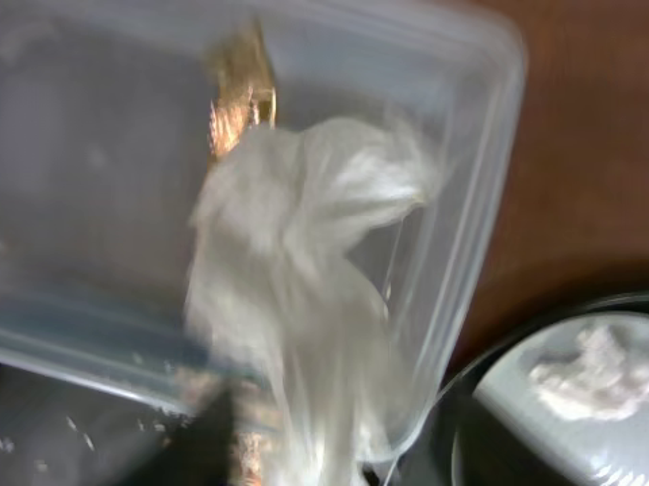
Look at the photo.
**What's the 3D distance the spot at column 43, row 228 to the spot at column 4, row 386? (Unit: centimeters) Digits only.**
11.2

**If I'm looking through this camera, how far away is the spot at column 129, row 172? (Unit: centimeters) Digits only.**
29.7

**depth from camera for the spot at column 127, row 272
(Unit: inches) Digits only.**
11.8

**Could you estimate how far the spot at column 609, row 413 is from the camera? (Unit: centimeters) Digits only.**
27.6

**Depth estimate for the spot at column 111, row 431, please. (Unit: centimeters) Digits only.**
30.4

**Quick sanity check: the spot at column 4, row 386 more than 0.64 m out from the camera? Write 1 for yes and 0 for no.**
0

